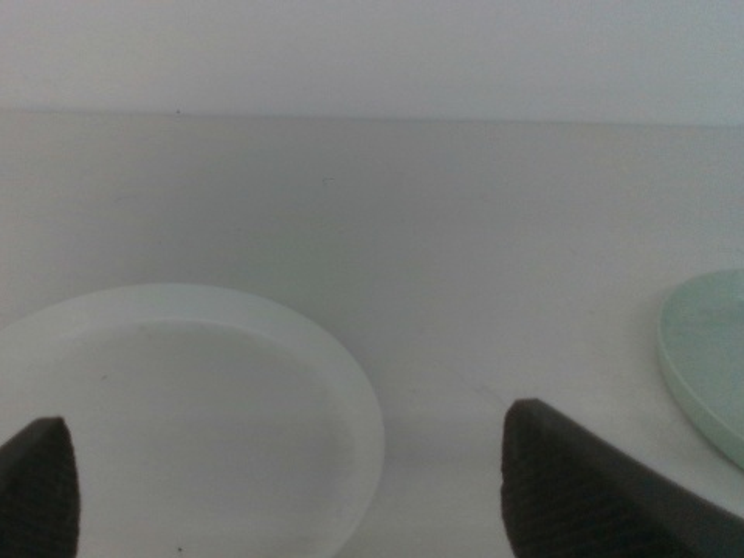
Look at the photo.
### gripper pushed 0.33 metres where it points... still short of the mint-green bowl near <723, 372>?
no

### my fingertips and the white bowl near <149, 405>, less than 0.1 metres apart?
no

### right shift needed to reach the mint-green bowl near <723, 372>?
yes

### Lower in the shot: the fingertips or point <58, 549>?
point <58, 549>

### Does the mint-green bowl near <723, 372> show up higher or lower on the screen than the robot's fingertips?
higher

